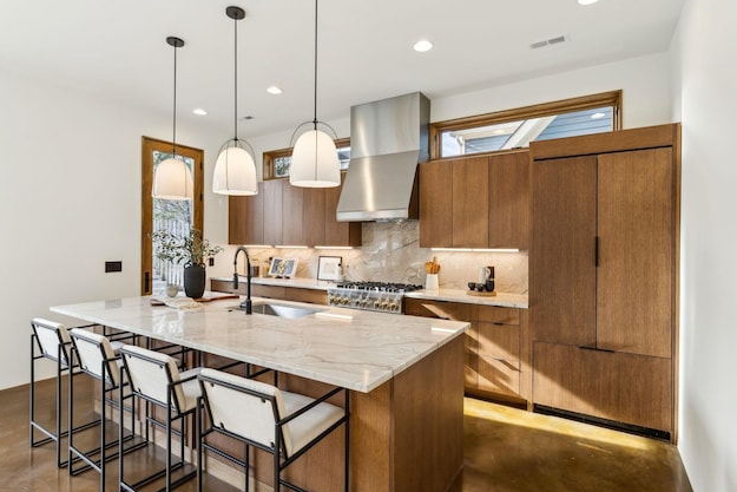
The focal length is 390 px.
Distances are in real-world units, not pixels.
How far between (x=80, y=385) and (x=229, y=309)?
2.11m

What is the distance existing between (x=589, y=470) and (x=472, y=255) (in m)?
2.17

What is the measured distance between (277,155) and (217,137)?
0.85 metres

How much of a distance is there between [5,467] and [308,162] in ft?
8.52

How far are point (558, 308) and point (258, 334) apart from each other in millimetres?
2317

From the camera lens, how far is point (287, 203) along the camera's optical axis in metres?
5.18

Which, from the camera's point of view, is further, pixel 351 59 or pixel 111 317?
pixel 351 59

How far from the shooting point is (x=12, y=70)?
358cm

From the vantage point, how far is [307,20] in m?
2.75

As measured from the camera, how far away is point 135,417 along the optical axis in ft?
8.45

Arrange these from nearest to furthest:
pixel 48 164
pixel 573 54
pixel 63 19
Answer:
pixel 63 19 → pixel 573 54 → pixel 48 164

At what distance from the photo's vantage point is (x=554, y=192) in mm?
3107

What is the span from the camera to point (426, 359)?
1.95m

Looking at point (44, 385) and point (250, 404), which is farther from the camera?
point (44, 385)

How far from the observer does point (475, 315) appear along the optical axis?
11.3ft

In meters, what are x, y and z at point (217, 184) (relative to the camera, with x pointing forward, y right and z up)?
(2.82, -1.09, 0.44)

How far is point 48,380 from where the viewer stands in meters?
3.88

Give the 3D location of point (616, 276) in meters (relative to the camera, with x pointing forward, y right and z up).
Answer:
(2.87, 1.83, -0.23)

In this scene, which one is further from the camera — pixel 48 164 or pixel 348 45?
pixel 48 164

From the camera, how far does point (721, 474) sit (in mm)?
1711

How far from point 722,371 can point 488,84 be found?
9.95 ft

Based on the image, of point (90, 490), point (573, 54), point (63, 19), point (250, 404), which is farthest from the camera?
point (573, 54)

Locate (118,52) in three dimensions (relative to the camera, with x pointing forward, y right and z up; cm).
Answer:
(321, -206, 159)
